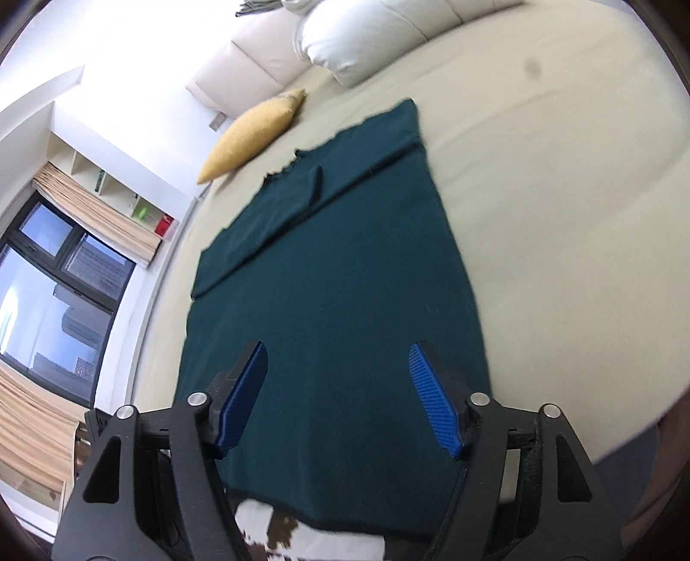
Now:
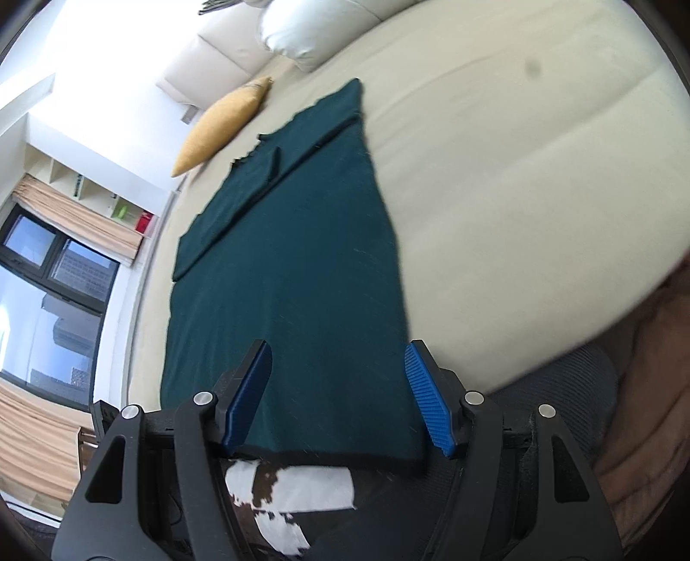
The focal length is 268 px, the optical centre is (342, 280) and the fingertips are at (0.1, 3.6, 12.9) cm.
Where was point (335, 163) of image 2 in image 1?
[395, 195]
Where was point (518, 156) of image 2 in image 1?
[603, 216]
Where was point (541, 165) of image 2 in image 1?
[625, 229]
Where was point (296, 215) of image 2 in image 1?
[346, 250]
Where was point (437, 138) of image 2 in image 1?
[516, 182]
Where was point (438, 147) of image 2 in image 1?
[519, 194]
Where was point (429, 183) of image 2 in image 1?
[512, 236]
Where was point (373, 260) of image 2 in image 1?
[449, 324]
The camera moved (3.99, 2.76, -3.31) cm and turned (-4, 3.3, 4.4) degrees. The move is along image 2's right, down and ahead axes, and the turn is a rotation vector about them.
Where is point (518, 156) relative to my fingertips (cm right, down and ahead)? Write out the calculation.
In image 1: (603, 216)
Lens distortion: too large to triangulate
Estimated depth ≈ 15.2 cm
Right of the camera ≈ 13.1 cm
Down from the camera ≈ -9.3 cm
From the fingertips = (right, down, depth) − fingertips = (13.1, -9.3, 15.2) − (0.1, 3.6, 12.9) = (13.0, -12.9, 2.3) cm
Between the fingers? no
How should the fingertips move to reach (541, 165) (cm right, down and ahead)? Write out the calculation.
In image 1: (625, 229)
Lens distortion: too large to triangulate
Estimated depth ≈ 13.7 cm
Right of the camera ≈ 14.1 cm
Down from the camera ≈ -8.2 cm
From the fingertips = (right, down, depth) − fingertips = (14.1, -8.2, 13.7) − (0.1, 3.6, 12.9) = (14.0, -11.8, 0.8) cm
Between the fingers? no
